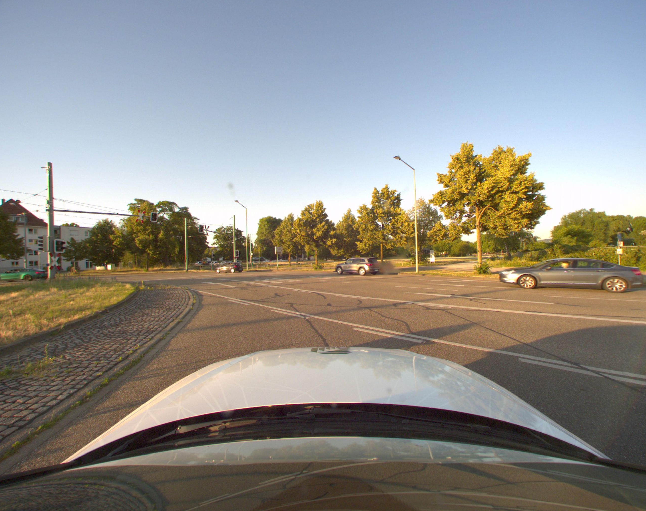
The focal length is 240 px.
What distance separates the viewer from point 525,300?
823cm

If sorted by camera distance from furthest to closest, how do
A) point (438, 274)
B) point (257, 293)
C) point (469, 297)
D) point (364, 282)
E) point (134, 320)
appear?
1. point (438, 274)
2. point (364, 282)
3. point (257, 293)
4. point (469, 297)
5. point (134, 320)

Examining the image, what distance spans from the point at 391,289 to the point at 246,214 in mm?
31285

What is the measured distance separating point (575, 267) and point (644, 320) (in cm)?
687

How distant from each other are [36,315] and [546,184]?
2698cm

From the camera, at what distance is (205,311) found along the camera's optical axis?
7.23 m

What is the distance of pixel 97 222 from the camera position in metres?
46.5

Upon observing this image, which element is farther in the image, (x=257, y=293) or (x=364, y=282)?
(x=364, y=282)

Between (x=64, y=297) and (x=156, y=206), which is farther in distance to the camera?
(x=156, y=206)

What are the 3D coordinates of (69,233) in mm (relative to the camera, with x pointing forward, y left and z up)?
(68393, 69634, 6081)

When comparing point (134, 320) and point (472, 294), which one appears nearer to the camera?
point (134, 320)

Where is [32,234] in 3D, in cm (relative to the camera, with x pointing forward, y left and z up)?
(6304, 7337, 516)

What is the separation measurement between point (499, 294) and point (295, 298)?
8211mm

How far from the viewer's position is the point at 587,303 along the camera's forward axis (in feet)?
25.1

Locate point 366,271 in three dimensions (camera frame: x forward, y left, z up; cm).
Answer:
(2124, -385, -135)

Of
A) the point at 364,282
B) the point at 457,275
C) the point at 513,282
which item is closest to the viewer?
the point at 513,282

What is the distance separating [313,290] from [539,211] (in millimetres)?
17638

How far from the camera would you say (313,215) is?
1307 inches

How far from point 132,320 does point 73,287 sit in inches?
430

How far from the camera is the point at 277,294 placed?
35.1 feet

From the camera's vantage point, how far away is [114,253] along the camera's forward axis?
157 feet

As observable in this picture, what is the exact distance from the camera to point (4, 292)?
11501 millimetres

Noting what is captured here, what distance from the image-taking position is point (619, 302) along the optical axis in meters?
7.66
